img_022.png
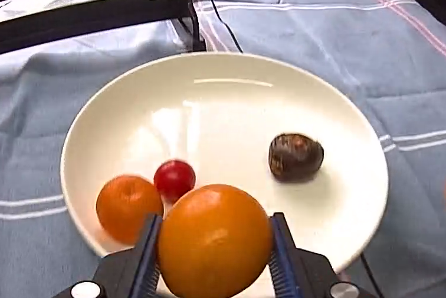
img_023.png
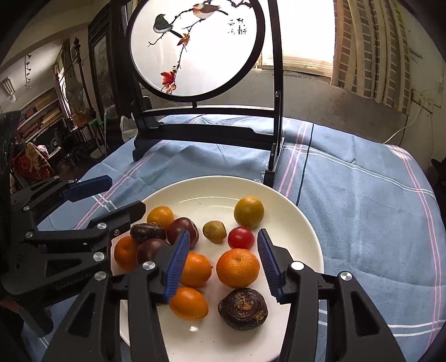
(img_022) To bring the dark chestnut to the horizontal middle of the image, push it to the left.
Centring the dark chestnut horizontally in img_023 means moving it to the right.
